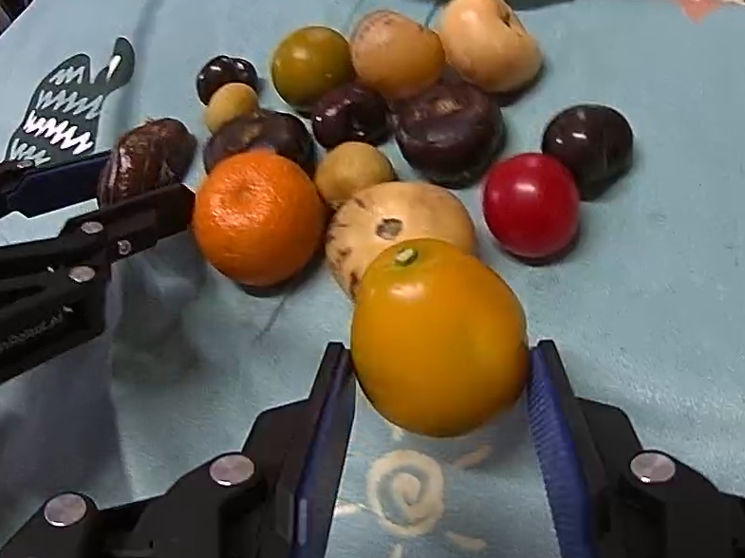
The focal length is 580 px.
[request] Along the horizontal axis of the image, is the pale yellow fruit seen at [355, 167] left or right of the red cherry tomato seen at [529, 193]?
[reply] left
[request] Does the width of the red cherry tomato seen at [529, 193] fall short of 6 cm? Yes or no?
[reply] yes
